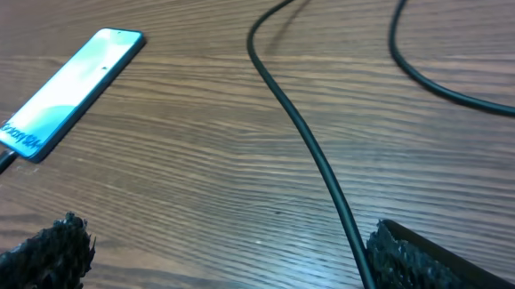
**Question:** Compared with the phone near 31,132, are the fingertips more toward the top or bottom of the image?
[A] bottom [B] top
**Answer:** A

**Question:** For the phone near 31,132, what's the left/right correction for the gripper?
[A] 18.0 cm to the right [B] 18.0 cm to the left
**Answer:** B

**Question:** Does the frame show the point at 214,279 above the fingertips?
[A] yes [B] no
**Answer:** B

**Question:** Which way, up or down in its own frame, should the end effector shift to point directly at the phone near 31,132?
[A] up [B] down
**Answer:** B

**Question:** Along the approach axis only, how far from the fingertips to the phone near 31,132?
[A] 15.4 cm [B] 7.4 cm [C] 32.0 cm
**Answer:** A

